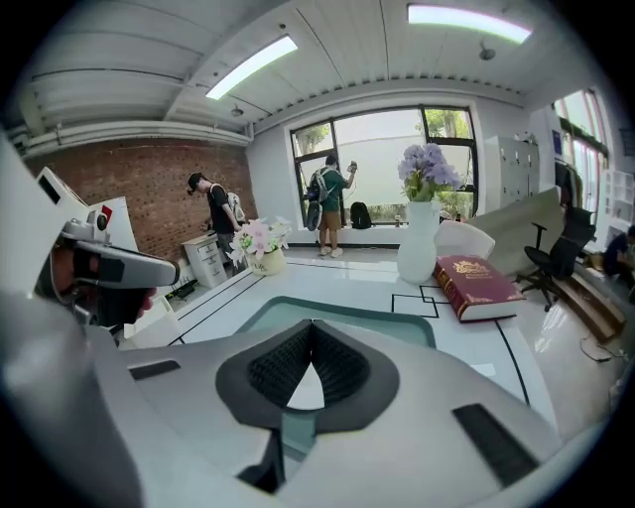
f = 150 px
how far away is the point at 380,125 from the camera in this shot
Options: 2.14m | 1.23m
2.14m
Taking 0.1m as the threshold, is the point at 315,380 beyond it from the camera?
Options: Yes | No
Yes
Could you estimate how far the point at 320,312 is from the camera?
Options: 0.18m | 0.31m
0.31m
